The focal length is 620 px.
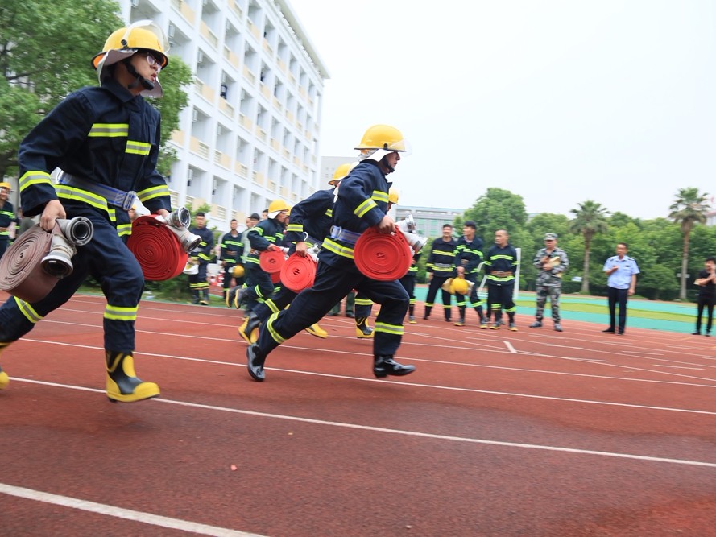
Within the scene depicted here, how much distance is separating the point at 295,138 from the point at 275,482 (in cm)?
4909

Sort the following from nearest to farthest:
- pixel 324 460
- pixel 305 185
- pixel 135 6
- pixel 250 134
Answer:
1. pixel 324 460
2. pixel 135 6
3. pixel 250 134
4. pixel 305 185

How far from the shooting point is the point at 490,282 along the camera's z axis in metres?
13.9

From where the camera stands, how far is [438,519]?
8.66 feet

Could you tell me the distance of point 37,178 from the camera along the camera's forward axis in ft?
11.1

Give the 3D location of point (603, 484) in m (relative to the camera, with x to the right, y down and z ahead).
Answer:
(1.27, 1.12, 3.24)

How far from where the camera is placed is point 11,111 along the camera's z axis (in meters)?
13.6

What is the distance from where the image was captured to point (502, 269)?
13736 mm

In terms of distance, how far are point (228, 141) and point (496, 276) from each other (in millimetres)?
25418

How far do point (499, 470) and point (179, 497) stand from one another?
1.69 meters

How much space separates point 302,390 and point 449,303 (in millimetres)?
10531

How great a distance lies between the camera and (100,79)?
3.71 m

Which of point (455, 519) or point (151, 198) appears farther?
point (151, 198)

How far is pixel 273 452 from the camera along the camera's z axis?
335cm

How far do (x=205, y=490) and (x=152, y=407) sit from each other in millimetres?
1539

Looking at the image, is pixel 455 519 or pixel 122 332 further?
pixel 122 332

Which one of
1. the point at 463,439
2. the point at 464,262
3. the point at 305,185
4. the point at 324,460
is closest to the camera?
the point at 324,460

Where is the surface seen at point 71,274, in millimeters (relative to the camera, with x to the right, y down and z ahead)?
(-1649, 32, 3552)

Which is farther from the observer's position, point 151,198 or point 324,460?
point 151,198

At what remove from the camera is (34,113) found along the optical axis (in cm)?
1388

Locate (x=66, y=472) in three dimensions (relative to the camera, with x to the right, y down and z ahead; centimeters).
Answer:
(-134, 94, 284)

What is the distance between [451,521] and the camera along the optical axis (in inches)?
104

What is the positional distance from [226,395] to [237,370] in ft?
3.70
